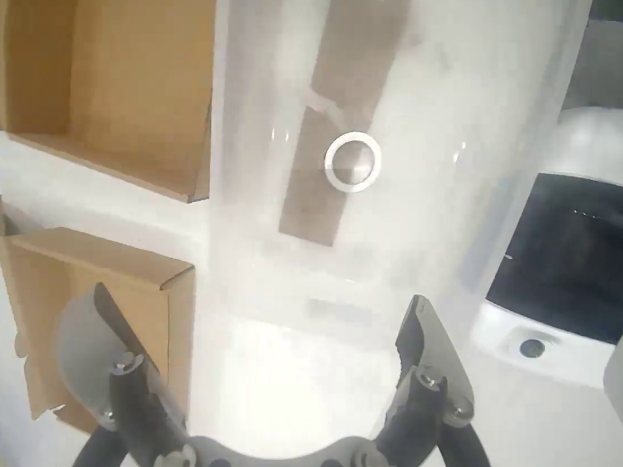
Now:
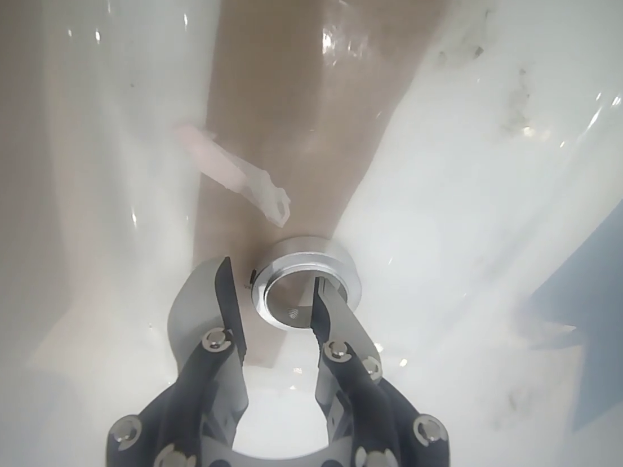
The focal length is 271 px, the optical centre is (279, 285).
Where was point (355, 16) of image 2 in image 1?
[369, 37]
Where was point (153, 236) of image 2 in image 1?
[278, 142]
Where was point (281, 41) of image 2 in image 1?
[342, 49]
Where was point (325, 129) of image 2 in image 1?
[361, 80]
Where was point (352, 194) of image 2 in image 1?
[375, 109]
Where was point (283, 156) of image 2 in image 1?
[342, 94]
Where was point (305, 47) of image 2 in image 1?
[351, 49]
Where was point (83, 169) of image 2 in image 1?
[255, 108]
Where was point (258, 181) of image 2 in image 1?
[331, 108]
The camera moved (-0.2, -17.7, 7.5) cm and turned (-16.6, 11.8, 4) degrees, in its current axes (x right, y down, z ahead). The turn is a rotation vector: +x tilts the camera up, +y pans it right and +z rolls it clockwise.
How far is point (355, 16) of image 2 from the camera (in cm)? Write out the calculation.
In image 1: (369, 37)
Lens distortion: too large to triangulate
Estimated depth ≈ 7.2 cm
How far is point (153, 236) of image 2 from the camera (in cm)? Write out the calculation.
In image 1: (278, 142)
Lens distortion: small
Without the rotation = (278, 142) rotated by (16.6, -11.8, -4) degrees = (198, 15)
Disparity in y = 15 - 236 = -221 px
Pixels from centre = 15 - 285 = -270 px
Depth = (focal length × move down - pixels from centre × move ahead) / disparity = (271 × (-17.7) - (-270) × 7.5) / (-221) = (-4796.7 - (-2025)) / (-221) = -2771.7 / (-221) = 12.5 cm
